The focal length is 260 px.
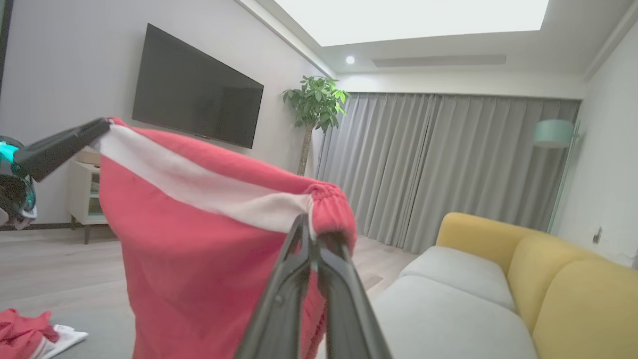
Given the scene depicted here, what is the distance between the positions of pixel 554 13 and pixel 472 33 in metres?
0.639

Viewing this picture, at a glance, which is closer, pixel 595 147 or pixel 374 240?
pixel 595 147

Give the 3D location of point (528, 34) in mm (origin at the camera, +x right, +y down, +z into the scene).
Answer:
(1824, -1261, 2358)

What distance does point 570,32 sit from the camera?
218.1 centimetres

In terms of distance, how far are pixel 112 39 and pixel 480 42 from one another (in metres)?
3.120

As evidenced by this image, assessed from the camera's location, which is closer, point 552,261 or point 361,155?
point 552,261

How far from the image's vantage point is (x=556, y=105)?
9.294 ft

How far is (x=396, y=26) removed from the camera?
2699mm

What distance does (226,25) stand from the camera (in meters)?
2.509

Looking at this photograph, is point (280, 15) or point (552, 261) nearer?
point (552, 261)

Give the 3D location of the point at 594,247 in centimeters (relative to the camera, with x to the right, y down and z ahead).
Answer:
(169.4, 41.7, 155.9)

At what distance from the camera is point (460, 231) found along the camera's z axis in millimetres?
2386

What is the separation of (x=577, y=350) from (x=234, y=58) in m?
3.020

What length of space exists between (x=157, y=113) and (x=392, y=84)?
2927mm

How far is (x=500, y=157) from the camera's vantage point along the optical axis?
3.045 m

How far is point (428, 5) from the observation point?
90.66 inches

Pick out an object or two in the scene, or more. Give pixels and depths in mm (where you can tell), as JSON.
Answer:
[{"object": "garment", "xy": [193, 253]}, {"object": "pale seat", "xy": [449, 318], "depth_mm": 887}]

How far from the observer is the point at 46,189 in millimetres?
1636
